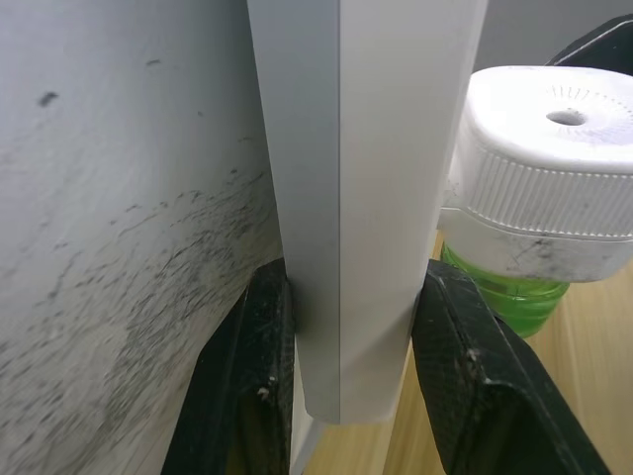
Query: Next: pixel x=334, y=396 or pixel x=117, y=222, which is closer to the camera?
Options: pixel x=117, y=222 | pixel x=334, y=396
Result: pixel x=117, y=222
Query: How far does the camera sit from pixel x=30, y=352?
Options: 64 millimeters | 102 millimeters
Result: 64 millimeters
Query: Estimate the distance from the camera to pixel x=164, y=161.
Options: 137 millimeters | 77 millimeters
Result: 77 millimeters
Query: Check whether the distance from the camera to pixel x=22, y=454 exceeds 46 millimeters.
Options: No | Yes
Result: Yes
Query: From where this photo was taken, how far away is pixel x=349, y=282?
Options: 45 millimeters | 76 millimeters | 130 millimeters | 222 millimeters
Result: 76 millimeters
Query: How much distance separates the camera from pixel x=428, y=186?
Options: 64 millimeters | 132 millimeters
Result: 64 millimeters
